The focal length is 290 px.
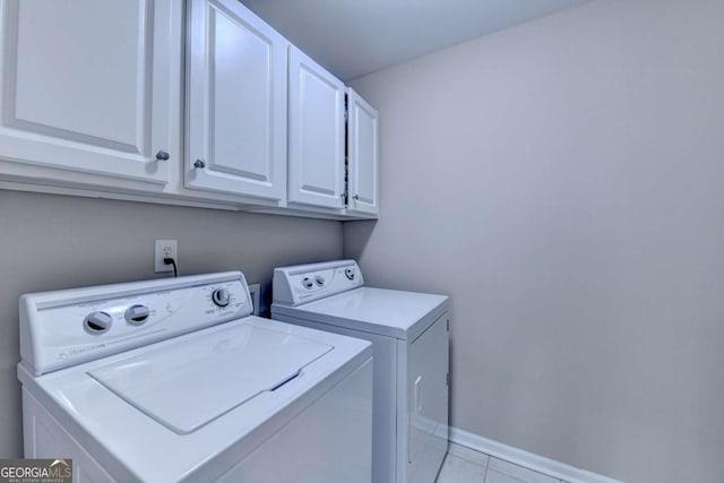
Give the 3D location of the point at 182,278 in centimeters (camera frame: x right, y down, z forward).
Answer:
(-65, 14, 107)

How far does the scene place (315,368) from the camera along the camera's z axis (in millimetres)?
792

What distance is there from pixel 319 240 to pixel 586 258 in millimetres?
1567

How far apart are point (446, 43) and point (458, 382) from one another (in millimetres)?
2132

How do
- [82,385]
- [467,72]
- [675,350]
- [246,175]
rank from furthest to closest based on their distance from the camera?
[467,72] > [675,350] > [246,175] > [82,385]

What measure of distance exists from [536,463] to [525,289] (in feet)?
3.17

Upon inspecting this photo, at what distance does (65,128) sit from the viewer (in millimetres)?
694

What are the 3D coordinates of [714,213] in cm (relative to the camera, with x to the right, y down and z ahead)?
(154, -12, 129)

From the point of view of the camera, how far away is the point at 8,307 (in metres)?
0.83

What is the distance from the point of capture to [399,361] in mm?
1120

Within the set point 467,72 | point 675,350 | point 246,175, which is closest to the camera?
point 246,175

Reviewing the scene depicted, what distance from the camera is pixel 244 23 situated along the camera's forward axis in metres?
1.12

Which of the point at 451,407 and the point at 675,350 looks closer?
the point at 675,350

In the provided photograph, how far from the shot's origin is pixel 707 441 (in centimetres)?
130

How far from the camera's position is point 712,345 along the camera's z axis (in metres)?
1.29

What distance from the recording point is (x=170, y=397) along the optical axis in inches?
24.8

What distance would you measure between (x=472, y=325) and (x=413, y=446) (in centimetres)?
84

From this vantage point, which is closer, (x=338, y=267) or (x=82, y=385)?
(x=82, y=385)

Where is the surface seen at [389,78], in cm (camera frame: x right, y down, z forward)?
(20, -116, 209)

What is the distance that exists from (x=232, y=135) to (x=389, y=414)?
3.93 feet

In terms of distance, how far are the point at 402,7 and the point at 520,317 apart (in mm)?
1795

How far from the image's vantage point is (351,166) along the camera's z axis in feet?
5.83

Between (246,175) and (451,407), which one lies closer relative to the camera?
(246,175)
